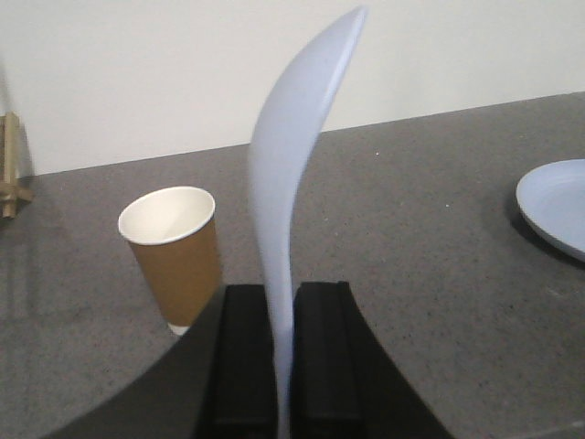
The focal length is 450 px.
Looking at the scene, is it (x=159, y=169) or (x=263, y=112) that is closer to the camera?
(x=263, y=112)

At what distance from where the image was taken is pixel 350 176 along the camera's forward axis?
2.305ft

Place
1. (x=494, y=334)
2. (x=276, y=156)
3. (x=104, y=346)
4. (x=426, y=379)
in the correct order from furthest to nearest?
(x=104, y=346), (x=494, y=334), (x=426, y=379), (x=276, y=156)

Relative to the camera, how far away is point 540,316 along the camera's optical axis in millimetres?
438

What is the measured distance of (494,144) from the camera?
738 mm

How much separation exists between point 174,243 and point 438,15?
2.078 feet

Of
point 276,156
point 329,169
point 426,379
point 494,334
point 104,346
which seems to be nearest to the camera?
point 276,156

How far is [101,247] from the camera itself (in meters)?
0.607

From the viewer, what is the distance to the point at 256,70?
777 millimetres

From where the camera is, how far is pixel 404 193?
2.123 ft

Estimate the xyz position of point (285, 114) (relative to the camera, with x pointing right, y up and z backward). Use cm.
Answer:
(0.1, 2.0, -10.4)

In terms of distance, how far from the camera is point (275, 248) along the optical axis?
0.327 ft

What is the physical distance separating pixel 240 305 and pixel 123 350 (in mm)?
399

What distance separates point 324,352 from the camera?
92mm

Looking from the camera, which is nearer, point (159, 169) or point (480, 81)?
point (159, 169)

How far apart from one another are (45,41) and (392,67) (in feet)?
1.882

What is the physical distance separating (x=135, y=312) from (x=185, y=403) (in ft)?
1.518

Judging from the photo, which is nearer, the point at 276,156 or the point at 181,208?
the point at 276,156

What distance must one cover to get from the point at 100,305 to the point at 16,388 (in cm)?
11.3

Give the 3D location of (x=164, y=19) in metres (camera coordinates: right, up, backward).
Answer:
(-0.184, 0.286, -0.715)

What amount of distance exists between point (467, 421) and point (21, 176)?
0.783 meters

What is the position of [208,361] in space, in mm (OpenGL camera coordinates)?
(-13, -29, -82)

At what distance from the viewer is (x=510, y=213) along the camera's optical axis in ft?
1.906
